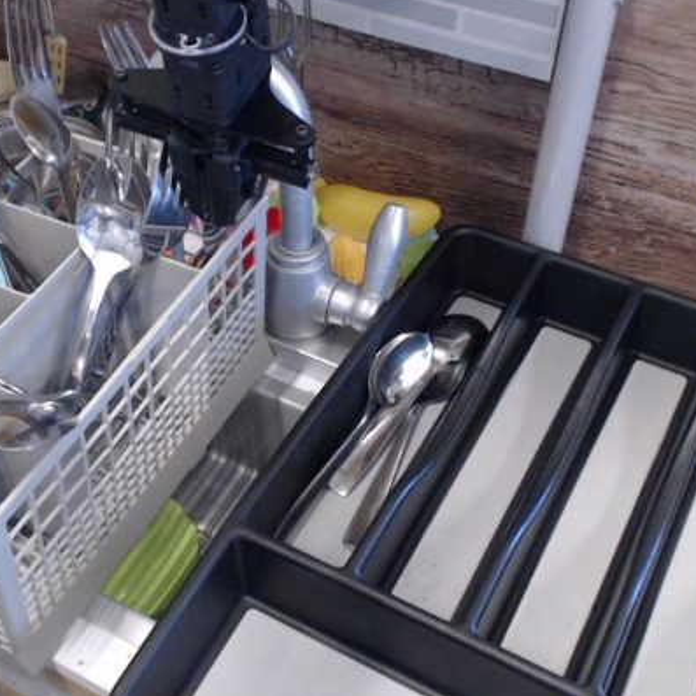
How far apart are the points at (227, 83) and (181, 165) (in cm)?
5.5
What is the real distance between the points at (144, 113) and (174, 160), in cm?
2.8
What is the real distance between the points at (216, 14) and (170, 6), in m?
0.019
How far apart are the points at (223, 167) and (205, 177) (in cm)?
3.9
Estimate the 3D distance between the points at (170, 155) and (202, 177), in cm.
2.7
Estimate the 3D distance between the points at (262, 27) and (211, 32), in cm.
4.3
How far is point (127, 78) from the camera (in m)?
0.482
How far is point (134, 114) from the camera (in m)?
0.495
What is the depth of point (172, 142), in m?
0.481
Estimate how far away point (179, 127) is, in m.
0.483
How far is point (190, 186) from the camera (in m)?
0.501
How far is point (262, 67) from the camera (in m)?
0.476
